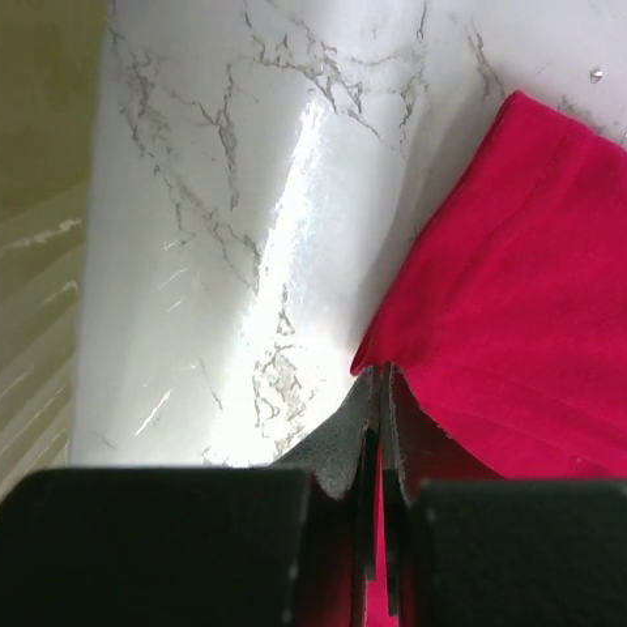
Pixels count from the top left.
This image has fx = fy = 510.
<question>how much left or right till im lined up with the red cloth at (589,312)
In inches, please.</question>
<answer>Right: 2.4 inches</answer>
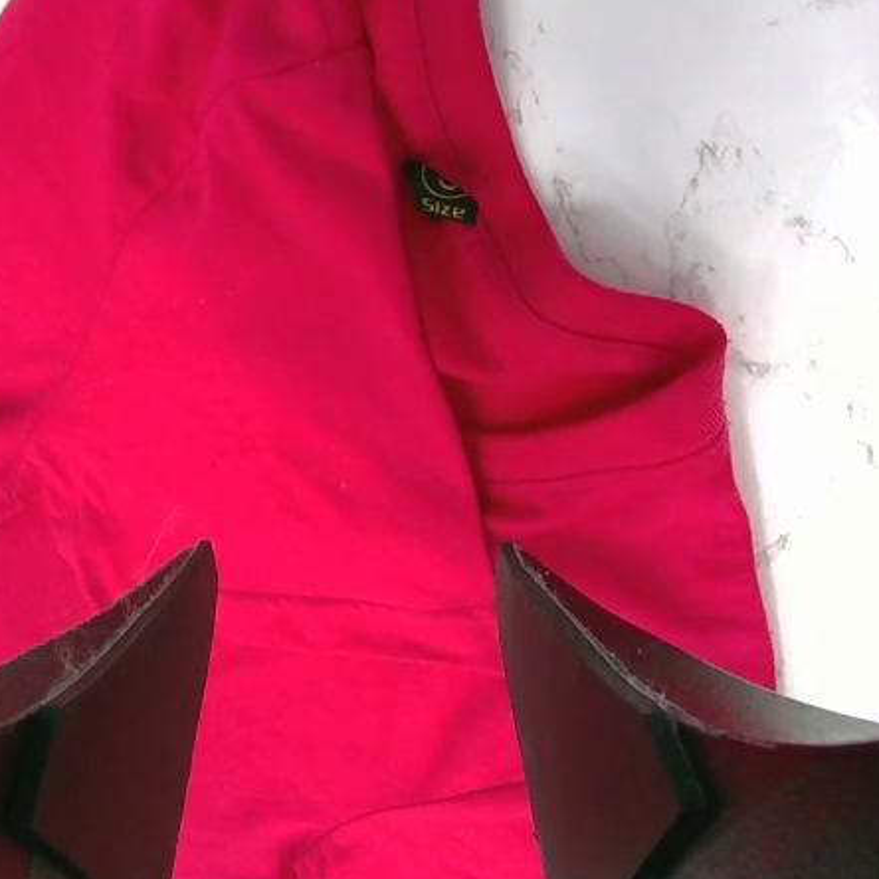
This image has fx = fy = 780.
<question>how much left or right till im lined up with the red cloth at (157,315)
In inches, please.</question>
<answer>Left: 2.3 inches</answer>
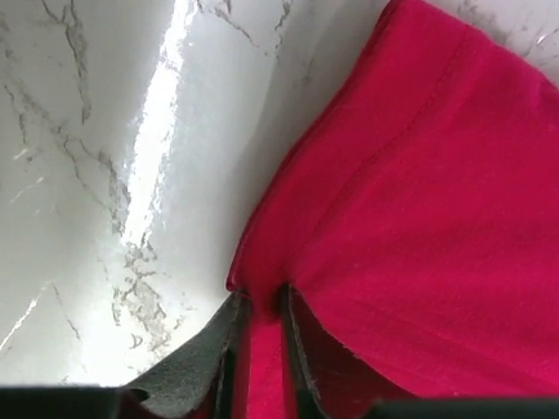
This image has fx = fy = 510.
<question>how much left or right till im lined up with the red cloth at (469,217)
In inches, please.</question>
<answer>Right: 2.2 inches</answer>
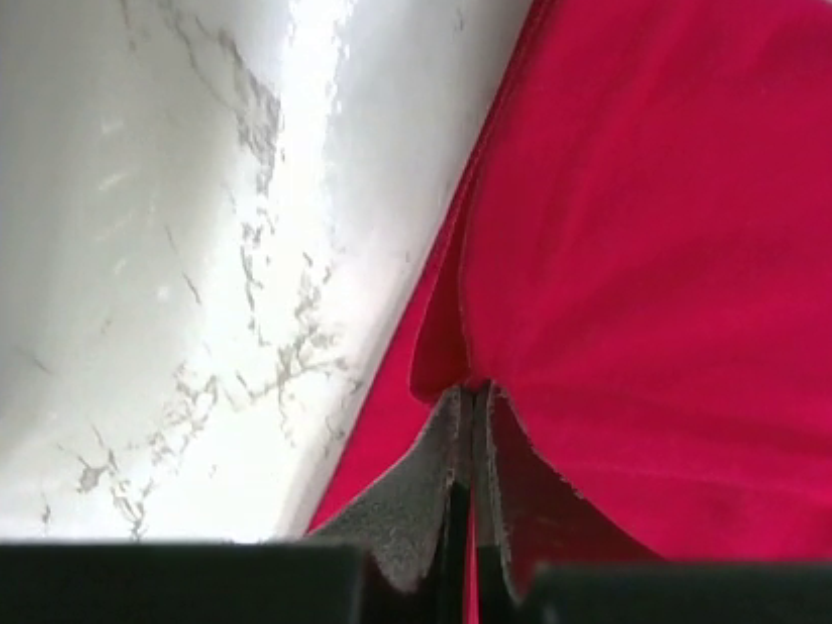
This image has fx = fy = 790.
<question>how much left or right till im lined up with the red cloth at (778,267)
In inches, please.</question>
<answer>Right: 2.5 inches</answer>
